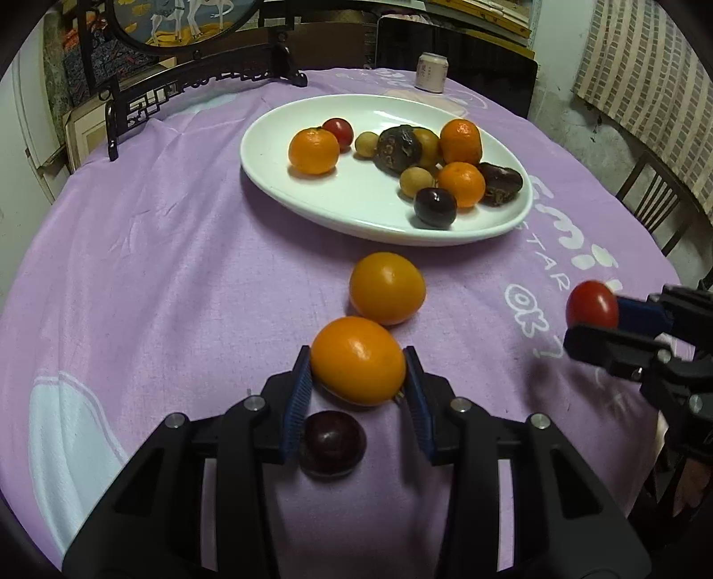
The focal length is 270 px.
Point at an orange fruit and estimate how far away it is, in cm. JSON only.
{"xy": [357, 360], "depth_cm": 9.8}
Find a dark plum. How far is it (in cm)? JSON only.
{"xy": [332, 443], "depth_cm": 8.1}
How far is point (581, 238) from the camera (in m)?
0.21
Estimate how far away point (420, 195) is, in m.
0.17
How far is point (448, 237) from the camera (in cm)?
13.7
